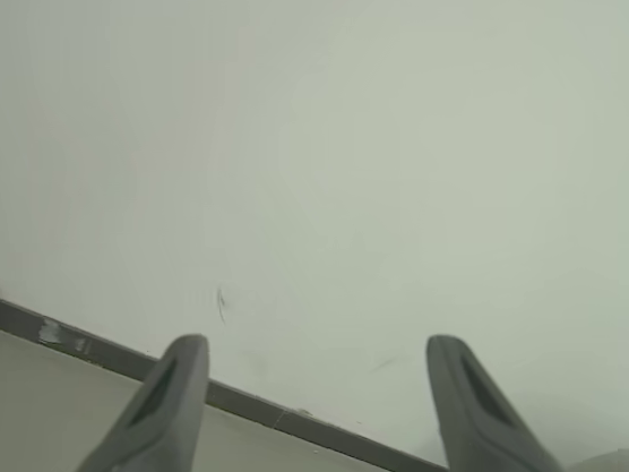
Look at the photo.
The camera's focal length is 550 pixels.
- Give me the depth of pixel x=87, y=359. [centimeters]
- Depth: 80.2 centimeters.
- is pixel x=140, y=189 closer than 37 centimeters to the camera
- No
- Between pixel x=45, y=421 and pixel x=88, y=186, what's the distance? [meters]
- roughly 0.306 meters
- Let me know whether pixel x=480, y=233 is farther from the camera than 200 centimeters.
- No
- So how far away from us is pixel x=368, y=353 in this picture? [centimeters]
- That's 81.1 centimeters.
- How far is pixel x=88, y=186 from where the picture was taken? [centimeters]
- About 71.3 centimeters from the camera.
